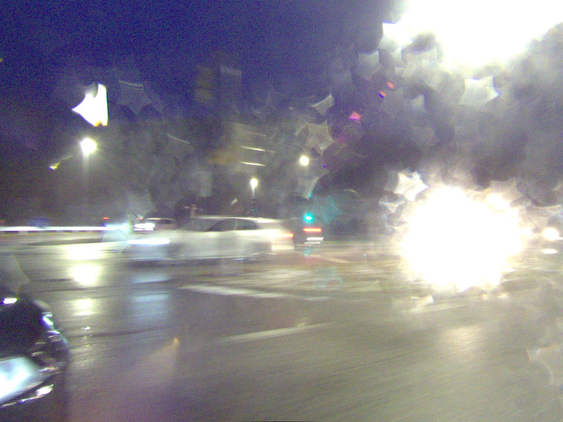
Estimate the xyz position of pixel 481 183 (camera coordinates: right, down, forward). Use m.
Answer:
(5.94, -0.79, 10.30)

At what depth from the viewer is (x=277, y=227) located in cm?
1139

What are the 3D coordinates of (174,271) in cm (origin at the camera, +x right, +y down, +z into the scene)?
(-300, 162, 965)

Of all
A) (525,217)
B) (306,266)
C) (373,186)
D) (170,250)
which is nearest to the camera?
(306,266)

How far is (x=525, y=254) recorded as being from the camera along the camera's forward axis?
1297 cm

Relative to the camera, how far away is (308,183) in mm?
41654

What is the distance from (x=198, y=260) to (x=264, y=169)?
388 centimetres

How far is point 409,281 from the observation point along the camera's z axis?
7337 millimetres

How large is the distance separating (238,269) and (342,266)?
108 inches

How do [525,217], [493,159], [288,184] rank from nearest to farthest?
[493,159]
[288,184]
[525,217]

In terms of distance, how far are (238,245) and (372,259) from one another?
163 inches

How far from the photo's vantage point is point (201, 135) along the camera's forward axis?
8197 mm

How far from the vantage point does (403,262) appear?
10.2 meters

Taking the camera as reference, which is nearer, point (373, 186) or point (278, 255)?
point (278, 255)

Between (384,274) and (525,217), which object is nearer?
(384,274)

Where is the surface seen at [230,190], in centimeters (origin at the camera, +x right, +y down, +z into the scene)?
(-117, -46, 792)

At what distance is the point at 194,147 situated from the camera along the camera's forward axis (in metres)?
8.14

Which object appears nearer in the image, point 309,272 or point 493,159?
point 309,272

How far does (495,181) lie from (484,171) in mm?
432

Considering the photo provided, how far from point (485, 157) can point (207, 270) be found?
8.76m

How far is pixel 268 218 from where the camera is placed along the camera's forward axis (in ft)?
36.7

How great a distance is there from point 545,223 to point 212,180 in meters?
21.6

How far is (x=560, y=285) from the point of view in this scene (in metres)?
7.97
